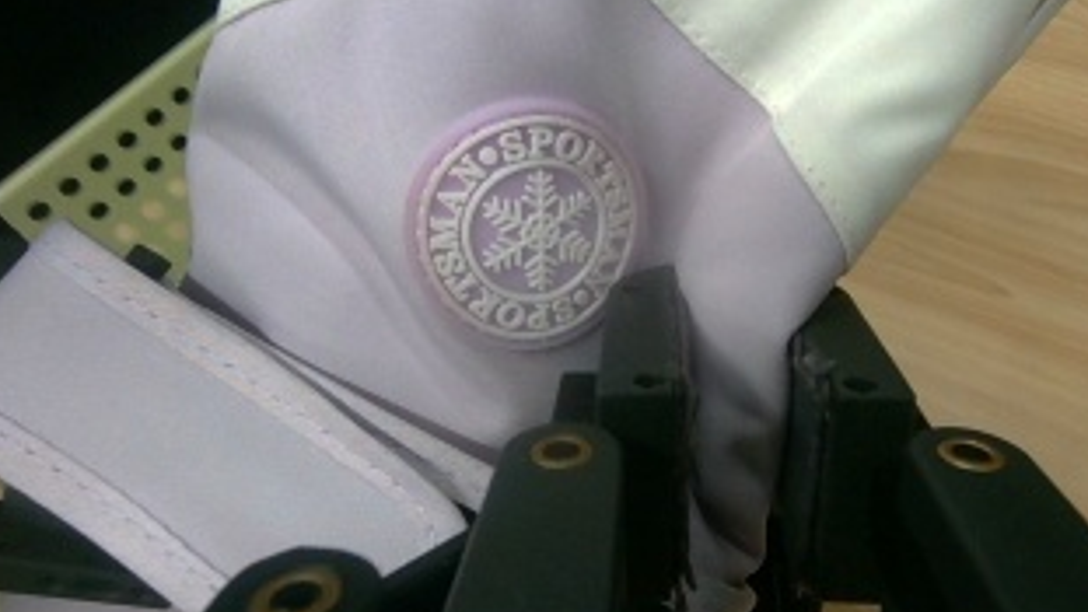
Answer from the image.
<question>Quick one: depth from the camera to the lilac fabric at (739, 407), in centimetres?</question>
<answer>9 centimetres</answer>
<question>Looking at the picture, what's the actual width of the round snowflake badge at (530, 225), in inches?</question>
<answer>1 inch</answer>
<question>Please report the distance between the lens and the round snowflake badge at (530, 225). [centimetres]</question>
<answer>9 centimetres</answer>
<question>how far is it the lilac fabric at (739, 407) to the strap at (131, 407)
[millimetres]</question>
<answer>66 millimetres</answer>
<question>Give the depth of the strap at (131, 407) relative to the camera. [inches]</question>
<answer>3 inches</answer>
